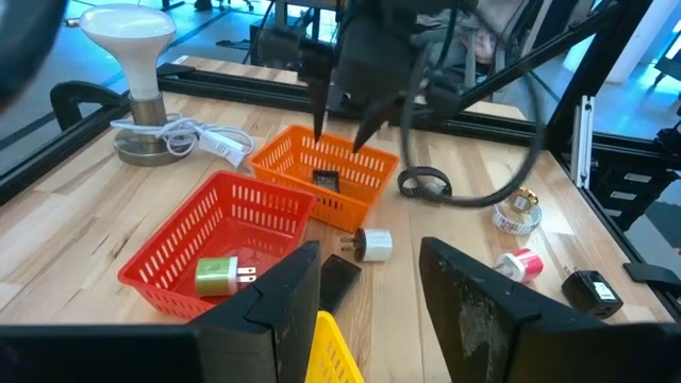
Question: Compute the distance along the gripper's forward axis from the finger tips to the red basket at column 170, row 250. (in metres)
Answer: 0.173 m

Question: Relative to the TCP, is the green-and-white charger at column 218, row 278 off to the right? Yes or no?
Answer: No

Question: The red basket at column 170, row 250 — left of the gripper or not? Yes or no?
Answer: Yes

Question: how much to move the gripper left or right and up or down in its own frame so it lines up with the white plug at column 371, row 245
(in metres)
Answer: Right 0.019 m / down 0.113 m

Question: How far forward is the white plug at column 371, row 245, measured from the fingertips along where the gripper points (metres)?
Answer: 0.217 m

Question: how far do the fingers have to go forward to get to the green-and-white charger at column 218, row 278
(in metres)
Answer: 0.156 m

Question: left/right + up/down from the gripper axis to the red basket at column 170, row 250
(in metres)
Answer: Left 0.164 m / down 0.095 m

